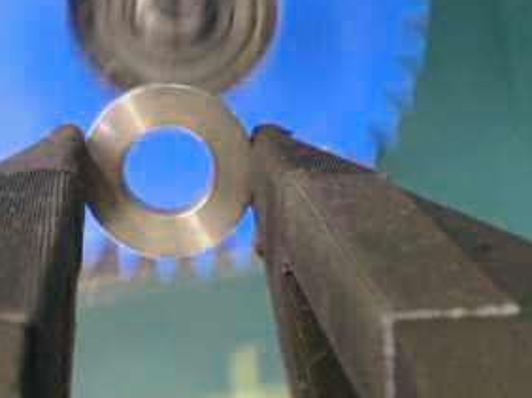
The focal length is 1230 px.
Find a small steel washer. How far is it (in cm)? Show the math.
Pixel: (155, 232)
Edges: (168, 85), (168, 255)
Apparent size = 255 − 85 = 170 px
Physical size ≈ 2.2 cm
Distance from the camera = focal length × physical size ÷ apparent size = 1230 × 2.2 ÷ 170 = 15.9 cm
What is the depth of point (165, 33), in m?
0.198
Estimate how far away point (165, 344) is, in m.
0.268
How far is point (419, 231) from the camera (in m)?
0.110
